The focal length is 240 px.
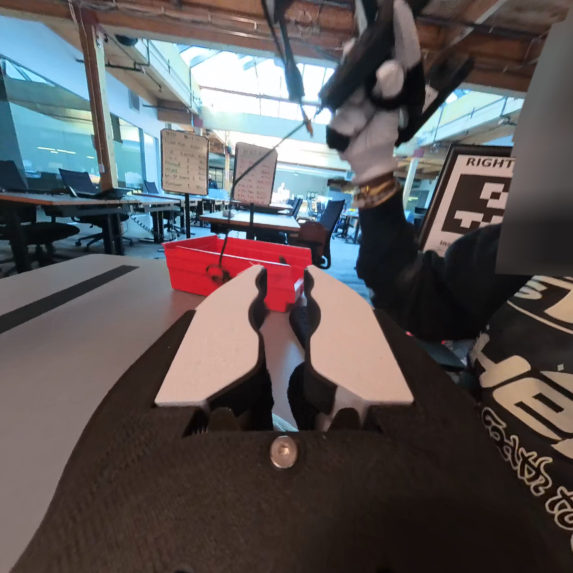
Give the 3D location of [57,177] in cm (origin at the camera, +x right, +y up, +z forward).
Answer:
(-412.9, 196.4, 432.8)

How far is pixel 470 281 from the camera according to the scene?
351 mm

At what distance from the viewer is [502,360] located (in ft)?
0.952

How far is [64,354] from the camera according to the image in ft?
0.987

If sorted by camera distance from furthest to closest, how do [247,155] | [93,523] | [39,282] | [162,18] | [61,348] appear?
[162,18], [247,155], [39,282], [61,348], [93,523]

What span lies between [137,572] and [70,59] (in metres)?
7.008

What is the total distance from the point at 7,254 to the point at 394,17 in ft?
13.601

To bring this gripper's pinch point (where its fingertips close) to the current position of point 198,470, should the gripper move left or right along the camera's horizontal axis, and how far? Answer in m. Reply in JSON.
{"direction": "left", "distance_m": 0.017}

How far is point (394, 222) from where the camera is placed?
1.227 ft

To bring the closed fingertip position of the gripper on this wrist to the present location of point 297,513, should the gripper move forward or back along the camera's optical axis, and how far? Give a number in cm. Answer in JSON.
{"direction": "back", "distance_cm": 10.2}

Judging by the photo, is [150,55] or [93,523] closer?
[93,523]

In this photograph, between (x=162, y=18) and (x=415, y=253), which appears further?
(x=162, y=18)

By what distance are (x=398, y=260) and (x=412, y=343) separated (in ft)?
1.147

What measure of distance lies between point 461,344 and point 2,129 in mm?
6227

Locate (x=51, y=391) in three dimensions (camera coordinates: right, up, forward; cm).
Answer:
(-24.1, -10.8, 24.6)

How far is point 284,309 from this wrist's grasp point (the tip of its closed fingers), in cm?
33.4

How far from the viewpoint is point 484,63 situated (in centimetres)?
348.0

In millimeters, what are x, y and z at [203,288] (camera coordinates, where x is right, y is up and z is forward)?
(-174, -5, 508)

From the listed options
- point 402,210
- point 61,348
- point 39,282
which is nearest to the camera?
point 61,348

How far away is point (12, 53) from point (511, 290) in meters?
6.326

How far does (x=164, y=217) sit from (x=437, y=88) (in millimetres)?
4778

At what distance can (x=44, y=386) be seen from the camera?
0.827 ft

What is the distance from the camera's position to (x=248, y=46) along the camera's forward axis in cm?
336.4

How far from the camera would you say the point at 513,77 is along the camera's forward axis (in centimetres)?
359.0

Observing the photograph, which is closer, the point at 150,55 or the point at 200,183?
the point at 200,183

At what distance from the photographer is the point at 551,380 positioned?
9.41 inches

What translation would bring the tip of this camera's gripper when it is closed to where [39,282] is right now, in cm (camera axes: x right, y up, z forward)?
(-50.2, -0.1, 34.6)
